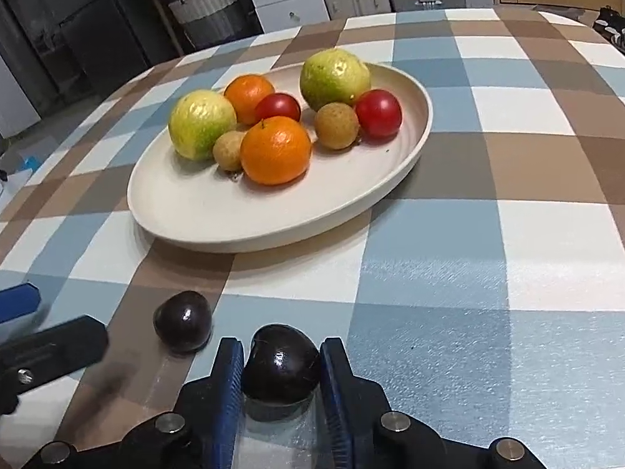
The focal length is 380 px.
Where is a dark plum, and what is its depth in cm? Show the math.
Pixel: (183, 320)
Edge pixels: (171, 296), (199, 351)
Span in the image = sqrt((199 - 171)^2 + (351 - 296)^2) = 62 px
Real span ≈ 2.7 cm
Distance from the camera = focal length * real span / span in the image = 380 * 2.7 / 62 = 16.5 cm
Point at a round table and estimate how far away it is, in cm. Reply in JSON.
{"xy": [574, 261], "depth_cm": 13.2}
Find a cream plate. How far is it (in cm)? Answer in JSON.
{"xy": [199, 205], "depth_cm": 23.3}
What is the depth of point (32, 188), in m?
0.392
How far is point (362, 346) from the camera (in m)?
0.144
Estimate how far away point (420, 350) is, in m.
0.135
